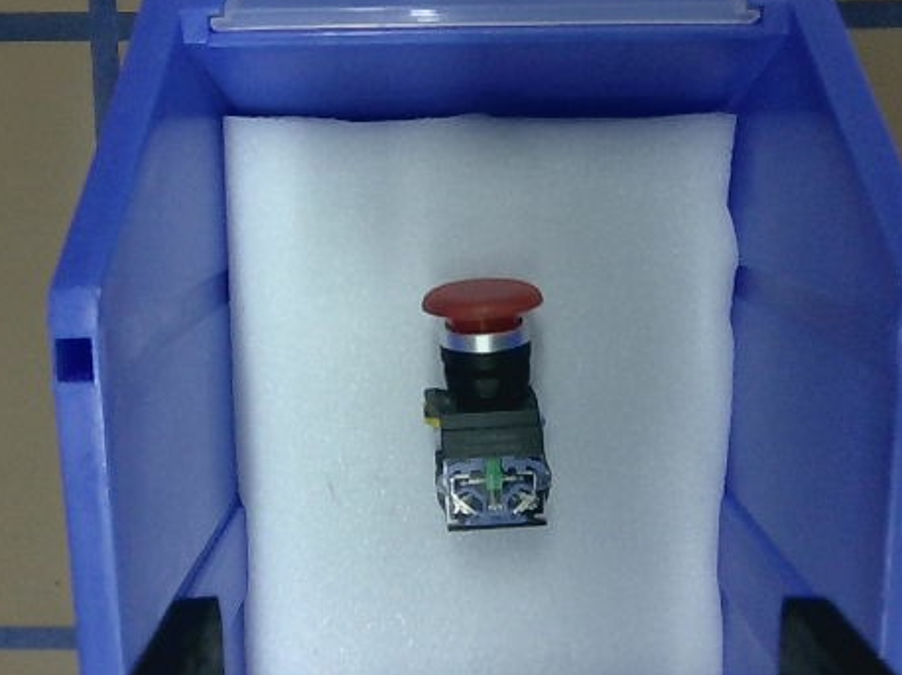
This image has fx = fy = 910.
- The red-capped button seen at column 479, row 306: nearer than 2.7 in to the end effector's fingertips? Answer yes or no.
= no
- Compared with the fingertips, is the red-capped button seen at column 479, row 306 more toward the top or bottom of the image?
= top
